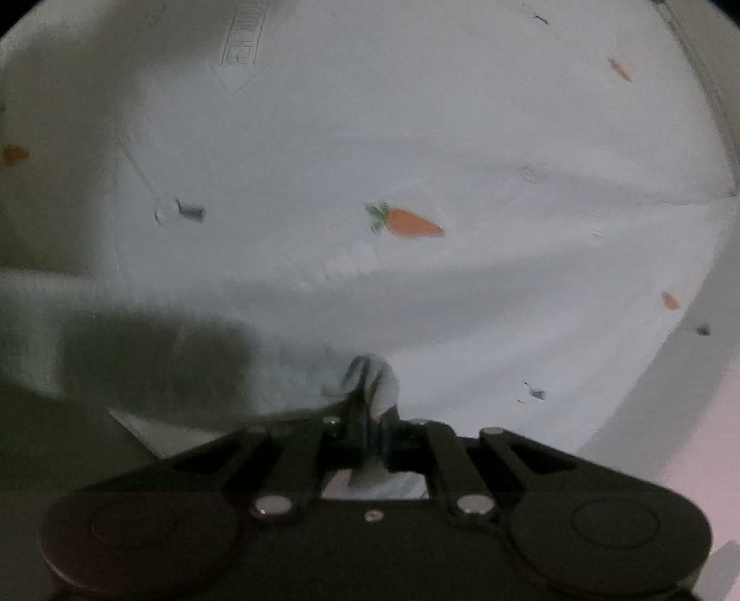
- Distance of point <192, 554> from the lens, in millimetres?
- approx. 37 millimetres
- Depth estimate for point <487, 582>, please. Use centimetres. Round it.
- approx. 3 centimetres
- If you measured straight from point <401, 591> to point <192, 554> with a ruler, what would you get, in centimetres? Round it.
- approx. 3 centimetres
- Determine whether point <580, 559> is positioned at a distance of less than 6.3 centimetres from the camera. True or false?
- true
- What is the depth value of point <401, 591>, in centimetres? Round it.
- approx. 3 centimetres
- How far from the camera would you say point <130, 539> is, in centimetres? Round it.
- approx. 4 centimetres
